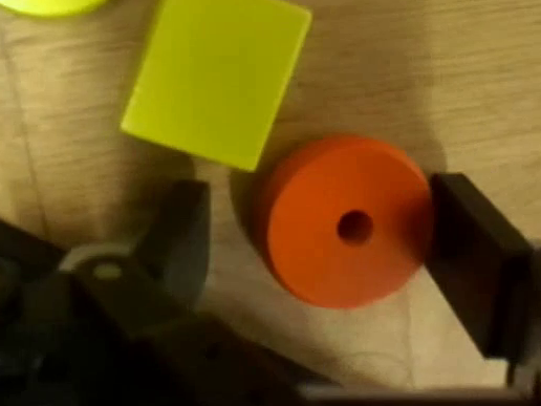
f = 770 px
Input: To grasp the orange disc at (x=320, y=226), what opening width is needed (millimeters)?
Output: To fit around the orange disc at (x=320, y=226), the fingers should spread 36 millimeters.
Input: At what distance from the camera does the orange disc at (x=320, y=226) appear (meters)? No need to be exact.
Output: Looking through the camera, the orange disc at (x=320, y=226) is about 0.15 meters away.
